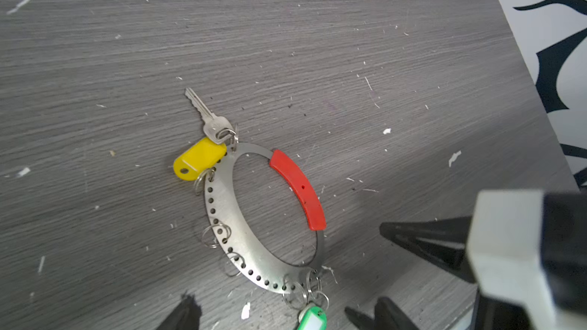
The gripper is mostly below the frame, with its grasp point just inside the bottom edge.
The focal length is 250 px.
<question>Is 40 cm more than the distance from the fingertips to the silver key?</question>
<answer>yep</answer>
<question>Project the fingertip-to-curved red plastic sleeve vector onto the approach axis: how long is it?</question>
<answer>13.9 cm</answer>
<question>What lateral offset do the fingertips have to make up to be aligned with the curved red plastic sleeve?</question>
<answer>right by 1.6 cm</answer>
